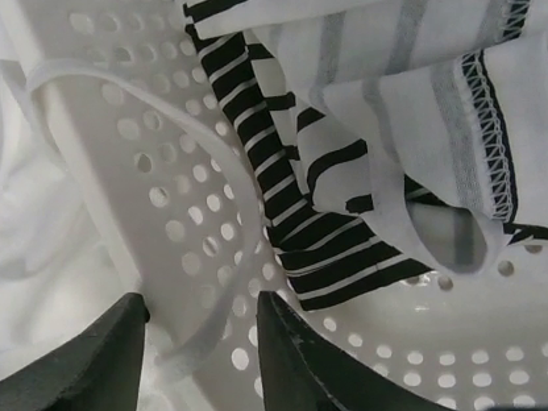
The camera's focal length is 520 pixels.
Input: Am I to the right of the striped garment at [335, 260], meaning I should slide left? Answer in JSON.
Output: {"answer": false}
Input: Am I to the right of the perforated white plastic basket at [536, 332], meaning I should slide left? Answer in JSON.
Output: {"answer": false}
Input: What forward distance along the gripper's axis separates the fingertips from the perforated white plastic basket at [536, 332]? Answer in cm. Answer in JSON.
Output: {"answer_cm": 0.6}
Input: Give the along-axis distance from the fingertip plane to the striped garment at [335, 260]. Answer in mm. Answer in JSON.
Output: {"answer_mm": 30}
